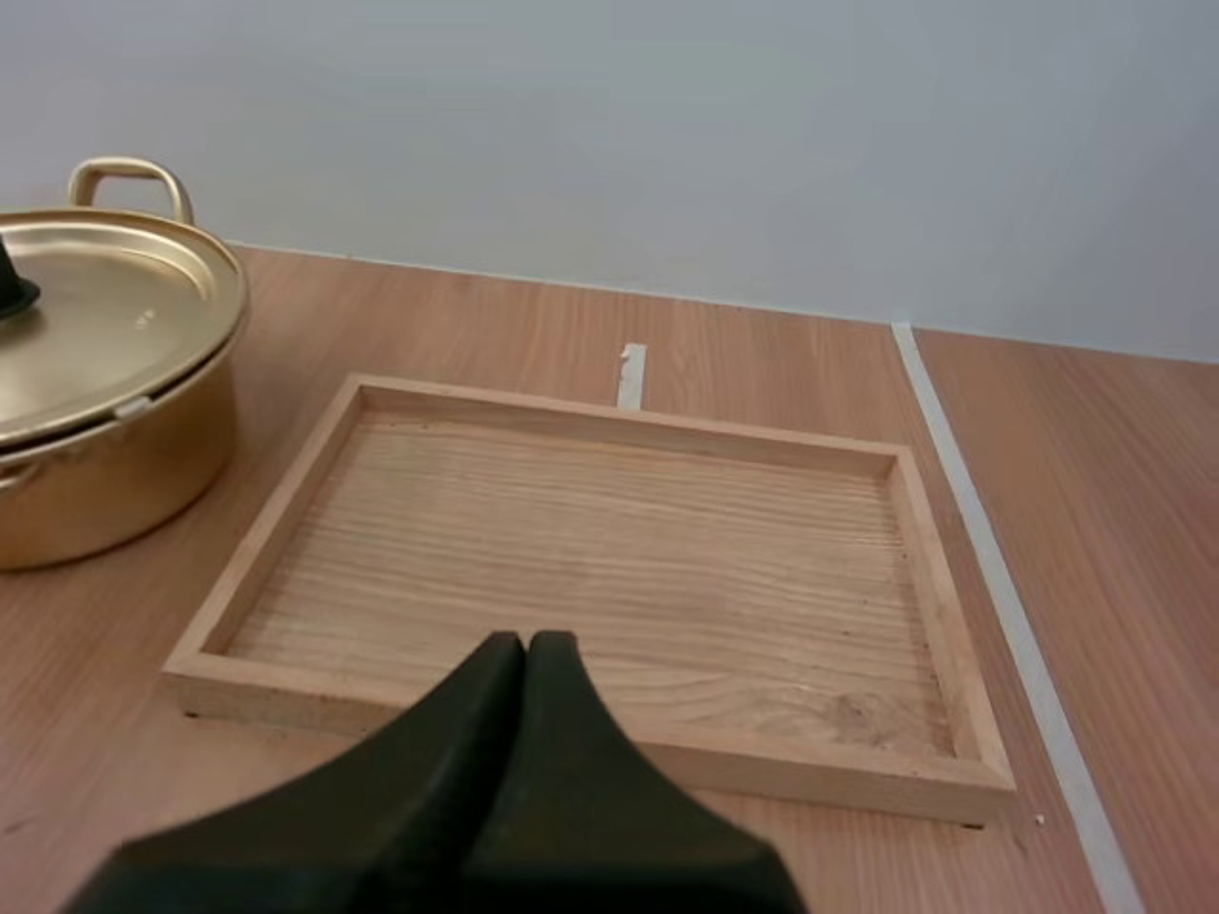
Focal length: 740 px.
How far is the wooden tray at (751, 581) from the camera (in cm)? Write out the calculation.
Physical size ≈ 26.0 cm
Edges: (242, 542), (967, 639)
Apparent size = √((967 - 242)² + (639 - 542)²) = 731 px
Depth = focal length × physical size / apparent size = 740 × 26.0 / 731 = 26.3 cm
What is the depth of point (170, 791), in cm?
22.0
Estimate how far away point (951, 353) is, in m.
0.45
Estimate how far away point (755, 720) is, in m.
0.24
